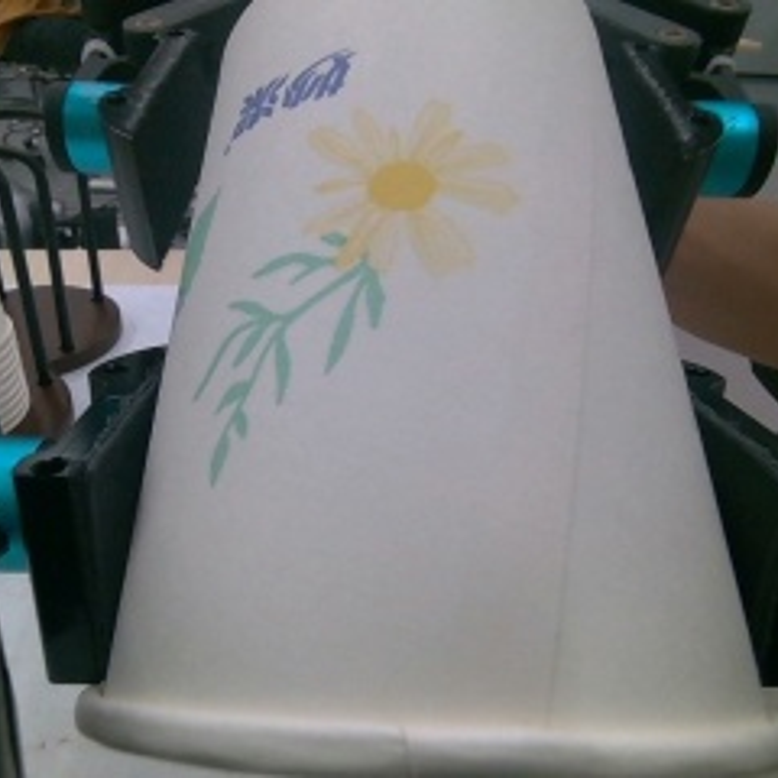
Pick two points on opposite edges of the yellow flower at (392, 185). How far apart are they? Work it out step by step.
True span ≈ 2.1 cm
Opposite edges: (324, 183), (511, 190)
Apparent span = √((511 - 324)² + (190 - 183)²) = 187 px
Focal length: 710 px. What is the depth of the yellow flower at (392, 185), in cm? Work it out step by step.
Distance = focal length × true span / apparent span = 710 × 2.1 / 187 = 8.0 cm
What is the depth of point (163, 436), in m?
0.076
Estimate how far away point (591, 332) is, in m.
0.072
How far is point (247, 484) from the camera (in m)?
0.067
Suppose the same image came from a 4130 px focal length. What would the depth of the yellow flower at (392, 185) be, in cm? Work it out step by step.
Distance = focal length × true span / apparent span = 4130 × 2.1 / 187 = 46.4 cm
